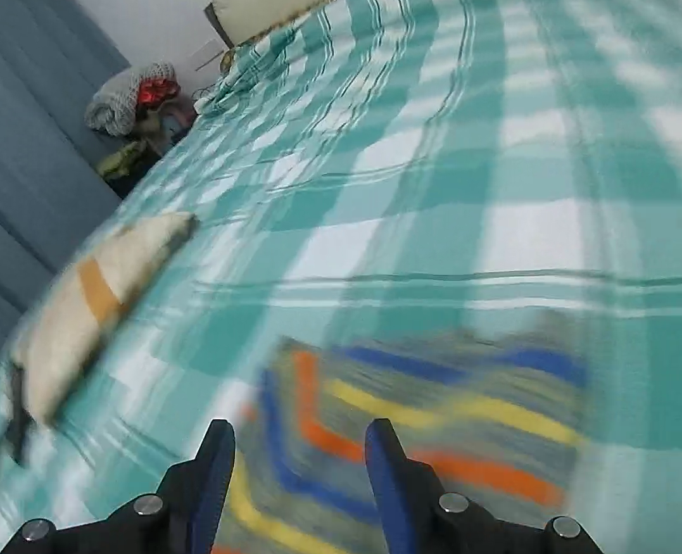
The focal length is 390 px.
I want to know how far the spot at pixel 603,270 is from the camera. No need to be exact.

20 centimeters

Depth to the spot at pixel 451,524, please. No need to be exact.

6 centimeters

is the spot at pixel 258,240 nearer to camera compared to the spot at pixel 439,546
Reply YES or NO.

NO

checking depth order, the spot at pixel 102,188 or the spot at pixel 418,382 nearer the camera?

the spot at pixel 418,382

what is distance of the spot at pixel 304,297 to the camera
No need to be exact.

31 centimeters

